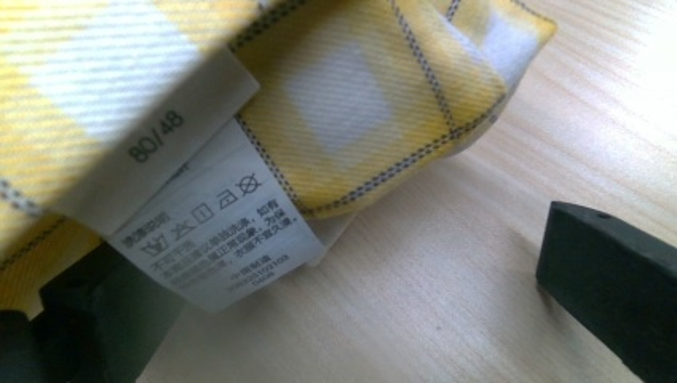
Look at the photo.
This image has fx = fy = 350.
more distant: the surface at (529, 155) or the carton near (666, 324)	not in view
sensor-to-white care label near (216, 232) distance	3 inches
